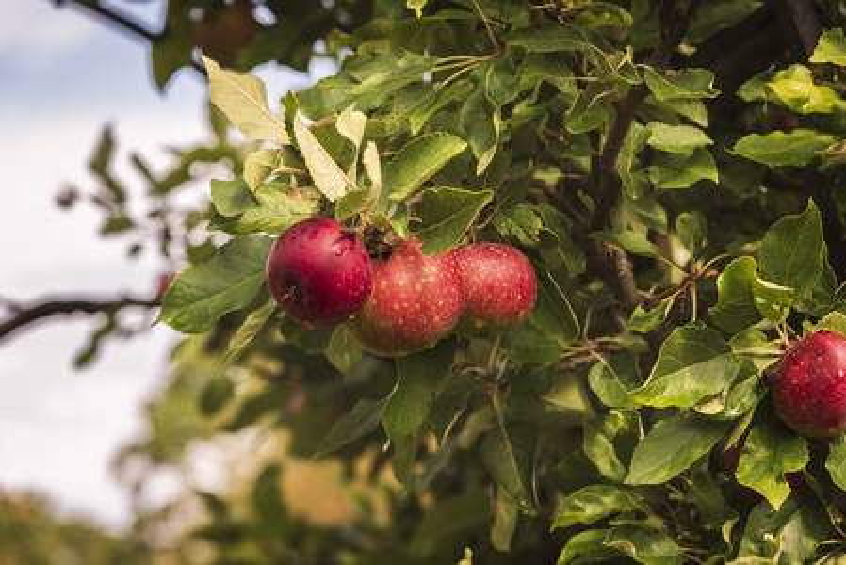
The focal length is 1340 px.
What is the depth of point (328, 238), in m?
0.722
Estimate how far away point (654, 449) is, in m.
0.775
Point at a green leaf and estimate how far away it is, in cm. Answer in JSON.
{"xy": [364, 81], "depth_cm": 83.2}
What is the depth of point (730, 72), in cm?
102.2
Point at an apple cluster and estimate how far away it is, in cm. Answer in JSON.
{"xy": [398, 287], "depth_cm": 75.7}
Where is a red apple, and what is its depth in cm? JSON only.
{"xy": [409, 302], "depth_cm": 75.4}
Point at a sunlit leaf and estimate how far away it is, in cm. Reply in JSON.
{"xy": [215, 285], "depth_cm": 79.8}
